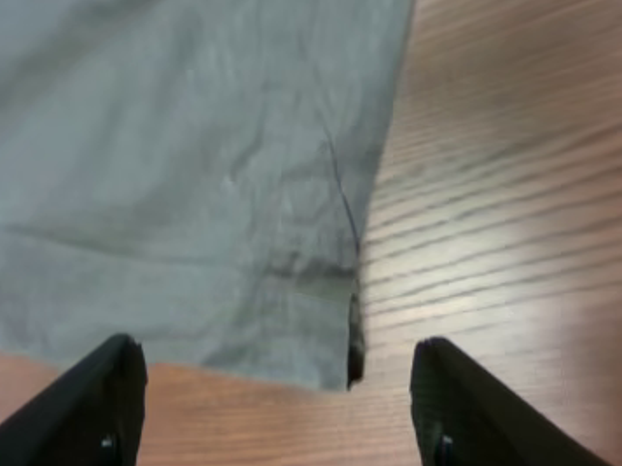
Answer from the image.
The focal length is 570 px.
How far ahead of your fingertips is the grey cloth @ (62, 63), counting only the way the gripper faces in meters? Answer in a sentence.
The grey cloth lies ahead of the gripper tips, along the gripper axis, by 0.199 metres.

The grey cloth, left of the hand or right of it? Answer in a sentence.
The side of the gripper that the grey cloth is on is the left.

